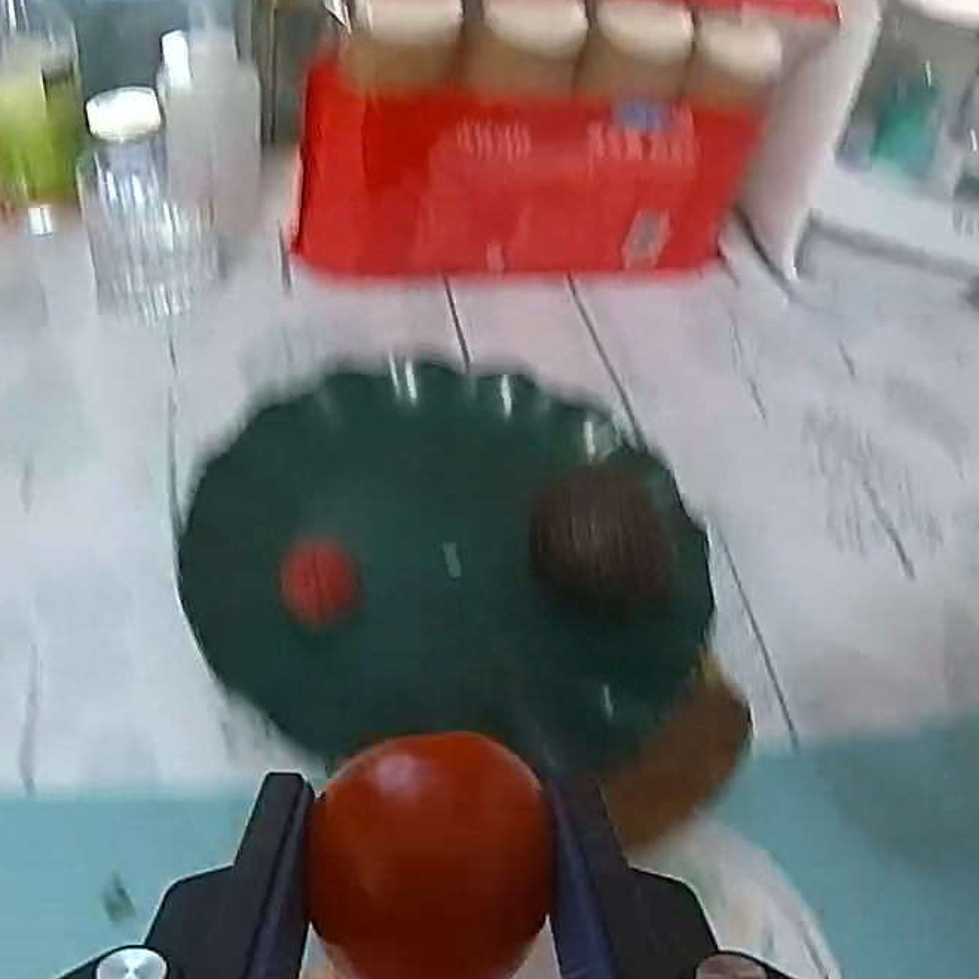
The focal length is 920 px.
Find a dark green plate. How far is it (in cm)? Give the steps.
Location: (424, 468)
Endpoints: (179, 551), (707, 577)
Apparent span = √((707 − 179)² + (577 − 551)²) = 529 px
Physical span ≈ 24.0 cm
Distance from the camera = focal length × physical span / apparent span = 920 × 24.0 / 529 = 41.7 cm
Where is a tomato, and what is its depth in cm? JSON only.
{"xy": [433, 829], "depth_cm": 10.3}
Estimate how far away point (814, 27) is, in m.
0.444
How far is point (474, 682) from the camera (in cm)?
38.7
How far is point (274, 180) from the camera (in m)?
0.614
